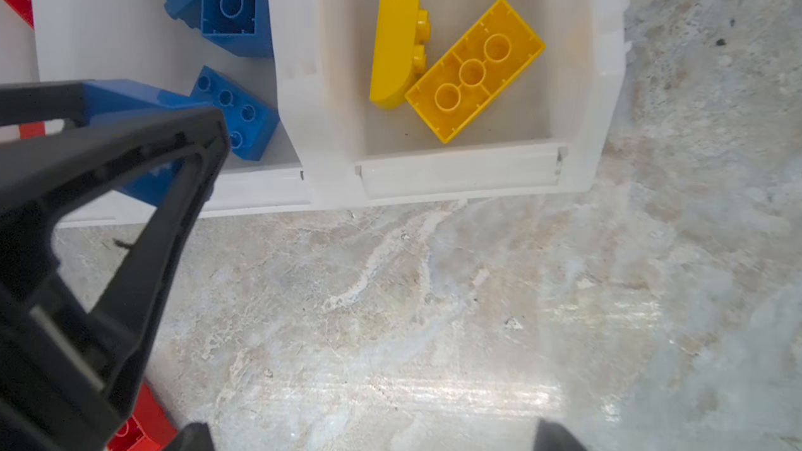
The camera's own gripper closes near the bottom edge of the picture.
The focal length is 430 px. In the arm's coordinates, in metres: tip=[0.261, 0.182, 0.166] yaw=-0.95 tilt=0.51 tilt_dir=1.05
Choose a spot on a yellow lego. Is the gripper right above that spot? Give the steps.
Yellow lego: pixel (499, 45)
Where the gripper would land: (445, 297)
Gap right in the image ≈ 0.029 m
Gap up in the image ≈ 0.124 m
Image right, in the arm's axes = (cos(yaw), sin(yaw)) = (cos(-0.95), sin(-0.95)) = (0.582, -0.813)
Image up, in the arm's axes = (-sin(yaw), cos(yaw)) = (0.813, 0.582)
Move = gap right * image right + gap up * image up = 0.029 * (0.582, -0.813) + 0.124 * (0.813, 0.582) = (0.118, 0.049) m
Goal = tip + move = (0.261, 0.182) + (0.118, 0.049) = (0.379, 0.231) m
Length of the move = sqrt(0.118^2 + 0.049^2) = 0.128 m
Lined up (within 0.02 m)? 0.128 >= 0.02, so no
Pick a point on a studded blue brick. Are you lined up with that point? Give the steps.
Studded blue brick: pixel (251, 119)
Where the gripper would land: (445, 297)
Gap right in the image ≈ -0.108 m
Gap up in the image ≈ 0.095 m
Image right, in the arm's axes = (cos(yaw), sin(yaw)) = (cos(-0.95), sin(-0.95)) = (0.582, -0.813)
Image up, in the arm's axes = (-sin(yaw), cos(yaw)) = (0.813, 0.582)
Move = gap right * image right + gap up * image up = -0.108 * (0.582, -0.813) + 0.095 * (0.813, 0.582) = (0.014, 0.143) m
Goal = tip + move = (0.261, 0.182) + (0.014, 0.143) = (0.275, 0.325) m
Length of the move = sqrt(0.014^2 + 0.143^2) = 0.144 m
Lined up (within 0.02 m)? 0.144 >= 0.02, so no
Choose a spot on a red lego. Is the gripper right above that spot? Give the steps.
Red lego: pixel (146, 432)
Where the gripper would land: (445, 297)
Gap right in the image ≈ -0.185 m
Gap up in the image ≈ -0.084 m
Image right, in the arm's axes = (cos(yaw), sin(yaw)) = (cos(-0.95), sin(-0.95)) = (0.582, -0.813)
Image up, in the arm's axes = (-sin(yaw), cos(yaw)) = (0.813, 0.582)
Move = gap right * image right + gap up * image up = -0.185 * (0.582, -0.813) + (-0.084) * (0.813, 0.582) = (-0.176, 0.102) m
Goal = tip + move = (0.261, 0.182) + (-0.176, 0.102) = (0.085, 0.284) m
Length of the move = sqrt((-0.176)^2 + 0.102^2) = 0.203 m
Lined up (within 0.02 m)? 0.203 >= 0.02, so no
